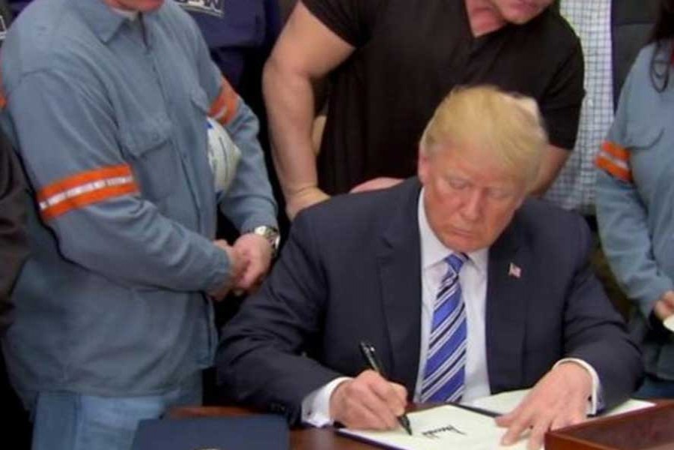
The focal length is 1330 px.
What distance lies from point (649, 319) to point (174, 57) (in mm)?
1205

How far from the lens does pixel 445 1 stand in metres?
3.04

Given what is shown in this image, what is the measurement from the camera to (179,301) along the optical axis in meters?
2.54

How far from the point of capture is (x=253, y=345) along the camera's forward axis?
240 centimetres

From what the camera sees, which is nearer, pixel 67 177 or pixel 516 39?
pixel 67 177

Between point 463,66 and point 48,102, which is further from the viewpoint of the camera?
point 463,66

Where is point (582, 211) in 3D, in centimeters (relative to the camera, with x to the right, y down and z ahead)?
(62, -4, 337)

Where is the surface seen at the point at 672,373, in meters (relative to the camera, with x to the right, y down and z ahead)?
(0.74, 0.33, 2.94)

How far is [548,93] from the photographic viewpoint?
123 inches

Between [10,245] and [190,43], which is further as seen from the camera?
[190,43]

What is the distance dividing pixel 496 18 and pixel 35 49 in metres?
1.16

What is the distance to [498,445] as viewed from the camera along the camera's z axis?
2117mm

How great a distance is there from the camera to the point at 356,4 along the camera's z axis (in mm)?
3041

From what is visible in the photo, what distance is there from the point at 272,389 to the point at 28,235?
52cm

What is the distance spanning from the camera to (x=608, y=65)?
3.29m

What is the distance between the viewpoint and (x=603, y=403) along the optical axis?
236 cm

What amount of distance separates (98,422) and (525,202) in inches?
37.0

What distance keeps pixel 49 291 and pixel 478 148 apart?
2.70 feet

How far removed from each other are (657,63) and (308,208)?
953 mm

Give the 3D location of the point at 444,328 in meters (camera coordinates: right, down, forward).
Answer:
(0.20, 0.19, 2.48)

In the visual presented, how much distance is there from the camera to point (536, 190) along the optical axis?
123 inches
